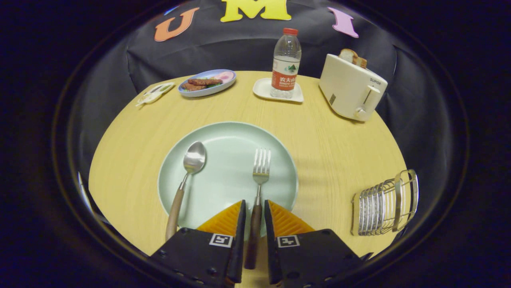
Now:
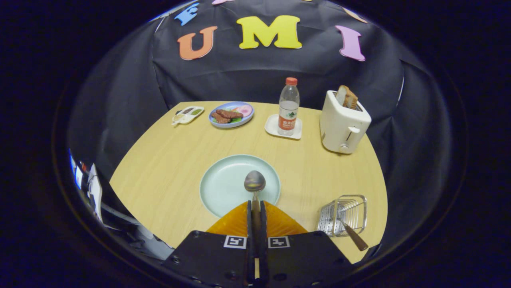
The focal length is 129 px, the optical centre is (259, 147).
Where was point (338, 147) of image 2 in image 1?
[354, 111]
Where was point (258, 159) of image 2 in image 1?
[249, 126]
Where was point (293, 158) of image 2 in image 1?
[301, 126]
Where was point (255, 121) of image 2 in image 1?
[238, 86]
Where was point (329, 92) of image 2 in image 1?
[329, 55]
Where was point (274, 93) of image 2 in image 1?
[261, 61]
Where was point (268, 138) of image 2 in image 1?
[259, 102]
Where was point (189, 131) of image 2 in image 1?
[155, 108]
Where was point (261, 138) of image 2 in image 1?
[249, 103]
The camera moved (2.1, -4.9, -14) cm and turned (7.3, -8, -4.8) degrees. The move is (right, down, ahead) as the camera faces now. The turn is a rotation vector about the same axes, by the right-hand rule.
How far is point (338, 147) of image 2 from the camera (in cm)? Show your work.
Same point in image 1: (354, 111)
Lens distortion: too large to triangulate
Depth ≈ 36.7 cm
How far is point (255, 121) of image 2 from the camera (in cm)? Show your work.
Same point in image 1: (238, 86)
Lens distortion: too large to triangulate
Depth ≈ 53.6 cm
